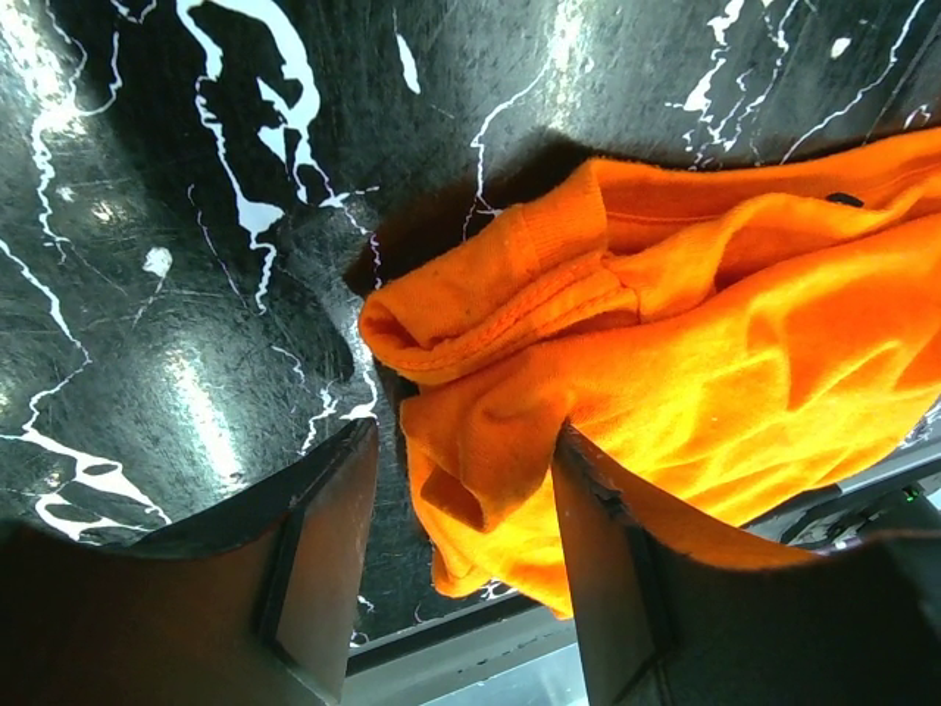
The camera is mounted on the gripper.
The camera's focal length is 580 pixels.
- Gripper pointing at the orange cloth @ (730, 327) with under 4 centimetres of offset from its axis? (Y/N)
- N
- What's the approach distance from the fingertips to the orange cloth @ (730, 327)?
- The orange cloth @ (730, 327) is 0.8 centimetres ahead.
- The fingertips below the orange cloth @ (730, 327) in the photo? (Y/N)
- Y.
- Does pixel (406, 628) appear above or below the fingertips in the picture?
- Pixel (406, 628) appears below the fingertips in the picture.
